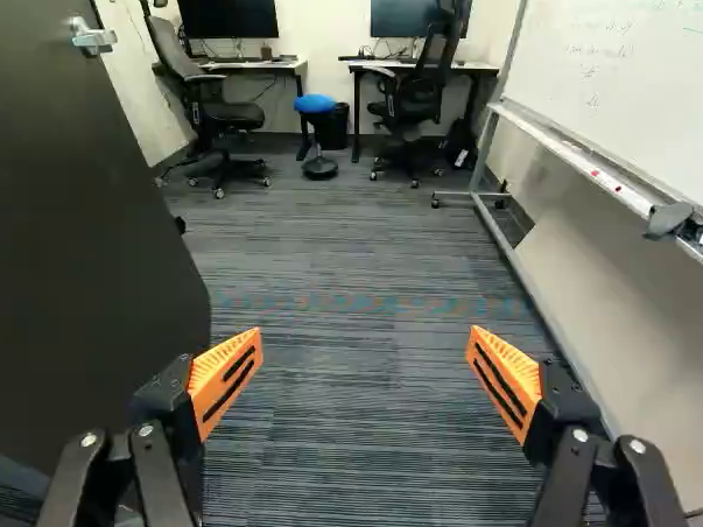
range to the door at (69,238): 19.8 inches
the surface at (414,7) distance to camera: 91.3 inches
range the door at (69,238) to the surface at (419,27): 115.9 inches
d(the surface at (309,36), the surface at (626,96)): 107.3 inches
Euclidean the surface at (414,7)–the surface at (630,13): 81.6 inches
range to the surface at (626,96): 31.6 inches
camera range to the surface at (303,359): 44.2 inches
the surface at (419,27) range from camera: 94.7 inches
